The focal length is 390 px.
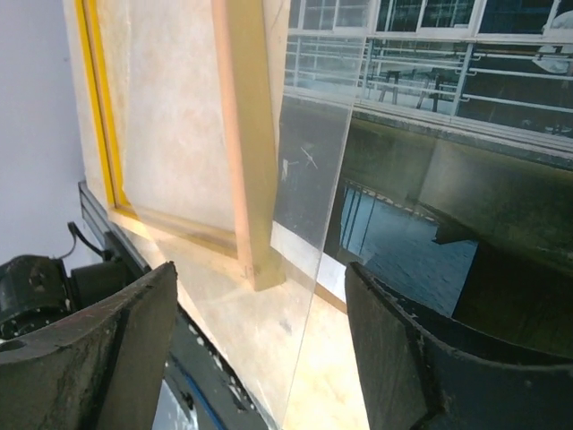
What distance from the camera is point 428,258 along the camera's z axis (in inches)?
5.12

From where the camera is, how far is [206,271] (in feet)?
0.954

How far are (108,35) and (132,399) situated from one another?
0.408 m

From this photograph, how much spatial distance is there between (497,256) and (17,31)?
0.715m

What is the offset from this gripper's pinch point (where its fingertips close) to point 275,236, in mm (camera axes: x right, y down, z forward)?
(4, -10, 49)

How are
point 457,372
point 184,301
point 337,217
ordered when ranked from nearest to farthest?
point 457,372, point 337,217, point 184,301

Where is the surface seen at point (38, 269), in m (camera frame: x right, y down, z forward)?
(-0.266, 0.058, 0.402)

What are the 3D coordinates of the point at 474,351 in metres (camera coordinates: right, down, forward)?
(0.034, 0.025, 0.072)

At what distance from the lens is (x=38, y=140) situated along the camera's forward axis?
63.1 centimetres

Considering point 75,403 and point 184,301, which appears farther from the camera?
point 184,301

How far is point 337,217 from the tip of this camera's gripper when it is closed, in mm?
39

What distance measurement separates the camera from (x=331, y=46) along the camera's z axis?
148 mm

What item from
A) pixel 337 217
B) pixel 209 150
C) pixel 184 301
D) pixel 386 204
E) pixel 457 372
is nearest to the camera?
pixel 457 372

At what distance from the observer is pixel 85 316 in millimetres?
91

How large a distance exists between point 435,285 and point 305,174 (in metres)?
0.072

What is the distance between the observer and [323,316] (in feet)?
0.620

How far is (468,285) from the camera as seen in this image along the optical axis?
0.120m

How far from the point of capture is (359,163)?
0.147 meters

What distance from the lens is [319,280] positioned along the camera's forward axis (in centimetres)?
17.5

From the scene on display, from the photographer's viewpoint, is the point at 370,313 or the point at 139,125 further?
the point at 139,125

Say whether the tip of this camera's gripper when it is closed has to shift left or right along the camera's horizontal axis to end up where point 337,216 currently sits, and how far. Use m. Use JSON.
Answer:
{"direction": "right", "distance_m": 0.030}

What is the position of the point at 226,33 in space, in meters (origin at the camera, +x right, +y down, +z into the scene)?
(-0.028, -0.084, 0.179)

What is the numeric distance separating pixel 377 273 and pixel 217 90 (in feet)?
0.494

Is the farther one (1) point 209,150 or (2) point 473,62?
(1) point 209,150

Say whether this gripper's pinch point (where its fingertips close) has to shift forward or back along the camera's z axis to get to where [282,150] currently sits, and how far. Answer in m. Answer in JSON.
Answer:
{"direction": "forward", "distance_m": 0.033}

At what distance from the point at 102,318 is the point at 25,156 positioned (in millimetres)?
678

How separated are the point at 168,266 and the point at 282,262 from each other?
7.4 cm
